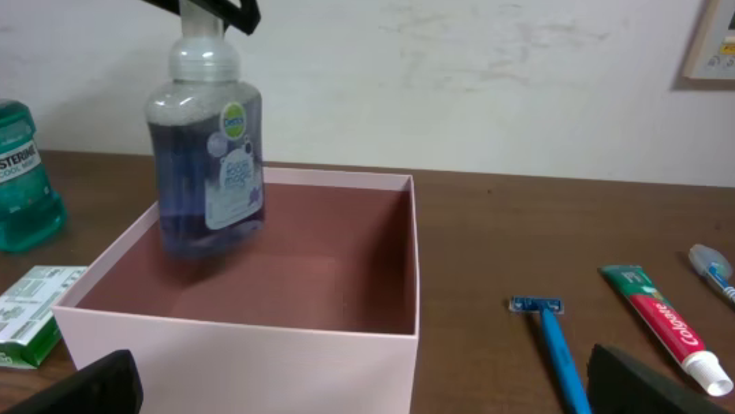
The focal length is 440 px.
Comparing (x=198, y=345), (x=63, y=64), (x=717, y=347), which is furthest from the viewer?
(x=63, y=64)

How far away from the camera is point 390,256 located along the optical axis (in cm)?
41.7

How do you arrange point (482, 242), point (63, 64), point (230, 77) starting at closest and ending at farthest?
point (230, 77) < point (482, 242) < point (63, 64)

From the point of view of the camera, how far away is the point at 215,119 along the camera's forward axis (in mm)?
259

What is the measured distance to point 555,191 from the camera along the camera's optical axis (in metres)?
0.58

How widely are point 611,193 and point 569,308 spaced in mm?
273

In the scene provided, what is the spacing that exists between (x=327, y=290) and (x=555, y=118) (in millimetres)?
392

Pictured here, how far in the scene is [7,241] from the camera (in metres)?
0.42

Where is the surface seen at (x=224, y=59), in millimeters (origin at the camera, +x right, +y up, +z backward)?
(-85, 88, -262)

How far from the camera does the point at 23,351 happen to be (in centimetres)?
29.0

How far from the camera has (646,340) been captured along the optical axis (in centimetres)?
34.7

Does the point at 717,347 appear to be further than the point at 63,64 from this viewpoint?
No

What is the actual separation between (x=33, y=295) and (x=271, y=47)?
0.39 meters

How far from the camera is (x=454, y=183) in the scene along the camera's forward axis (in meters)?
0.59

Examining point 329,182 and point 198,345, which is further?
point 329,182

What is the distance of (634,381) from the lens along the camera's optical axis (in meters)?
0.08

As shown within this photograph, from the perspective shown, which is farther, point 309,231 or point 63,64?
point 63,64

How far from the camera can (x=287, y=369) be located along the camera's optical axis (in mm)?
227

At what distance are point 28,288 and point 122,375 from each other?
12.96 inches

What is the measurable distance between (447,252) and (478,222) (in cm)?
7.8

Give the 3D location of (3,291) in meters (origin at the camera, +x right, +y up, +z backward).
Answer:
(-0.318, -0.074, -0.372)

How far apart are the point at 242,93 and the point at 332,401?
19.0cm

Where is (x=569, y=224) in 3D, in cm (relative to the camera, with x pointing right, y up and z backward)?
(22.7, -2.0, -50.7)
